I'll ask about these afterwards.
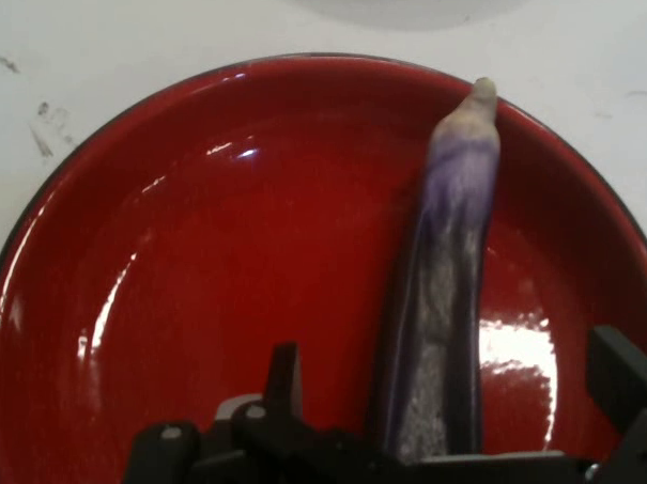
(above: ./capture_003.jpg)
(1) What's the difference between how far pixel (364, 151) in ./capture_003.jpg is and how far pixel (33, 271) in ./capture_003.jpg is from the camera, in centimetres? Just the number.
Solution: 6.0
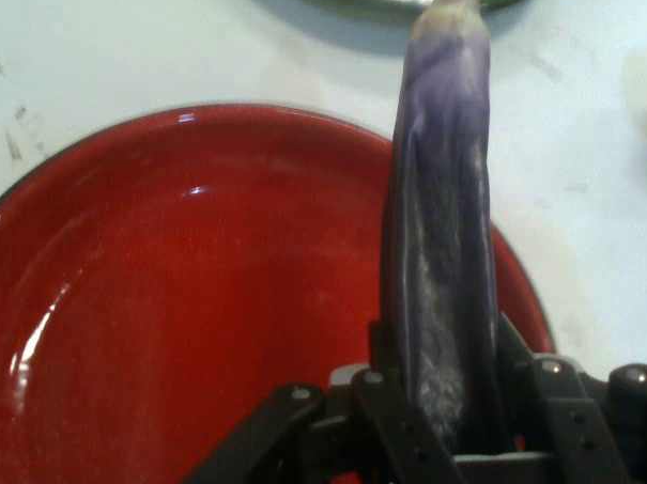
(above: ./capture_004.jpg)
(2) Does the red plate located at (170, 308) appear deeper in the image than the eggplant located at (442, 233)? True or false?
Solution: True.
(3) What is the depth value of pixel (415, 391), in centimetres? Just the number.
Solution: 15.8
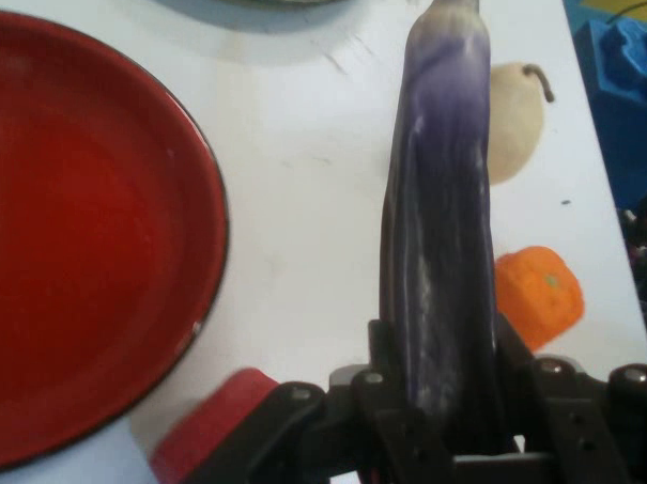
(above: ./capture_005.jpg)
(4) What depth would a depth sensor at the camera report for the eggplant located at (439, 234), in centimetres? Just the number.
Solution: 17.1
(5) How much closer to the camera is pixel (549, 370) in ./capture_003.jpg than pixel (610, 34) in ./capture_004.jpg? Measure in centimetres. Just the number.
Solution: 16.9
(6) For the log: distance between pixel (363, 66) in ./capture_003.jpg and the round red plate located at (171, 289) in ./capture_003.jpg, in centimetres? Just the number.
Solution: 12.6
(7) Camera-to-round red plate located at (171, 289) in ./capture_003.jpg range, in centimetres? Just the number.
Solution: 26.3
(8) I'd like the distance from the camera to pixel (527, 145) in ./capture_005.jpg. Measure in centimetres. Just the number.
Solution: 39.9
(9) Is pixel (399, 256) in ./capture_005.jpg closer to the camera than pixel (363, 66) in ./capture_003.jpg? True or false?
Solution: True.
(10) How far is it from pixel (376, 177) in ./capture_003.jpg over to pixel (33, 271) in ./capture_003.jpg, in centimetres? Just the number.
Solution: 14.7
